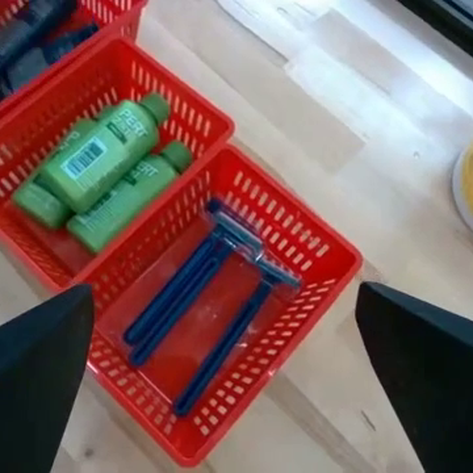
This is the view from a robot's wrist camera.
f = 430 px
- The green bottle at (96, 225), relative to the gripper: left side or right side?
= left
- How far does the TCP still need to travel forward to reach the level of the green bottle at (96, 225) (cm)?
= 16.6
